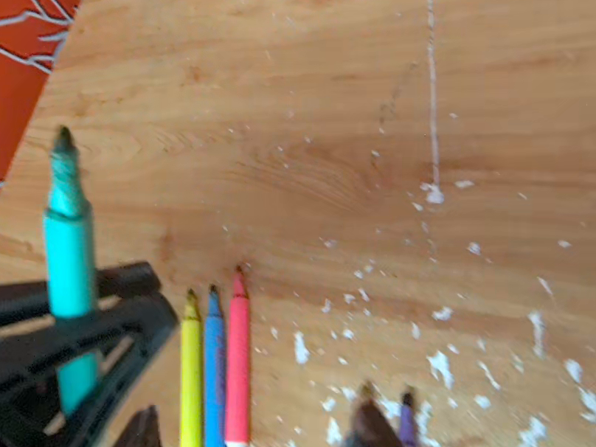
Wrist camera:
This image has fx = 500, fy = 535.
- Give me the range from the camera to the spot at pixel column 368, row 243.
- Close to 37.3 cm.
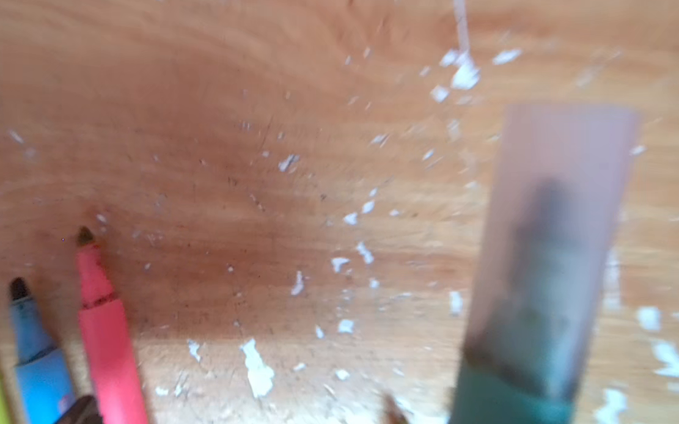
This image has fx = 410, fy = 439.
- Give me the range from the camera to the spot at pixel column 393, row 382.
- Close to 17.1 cm.
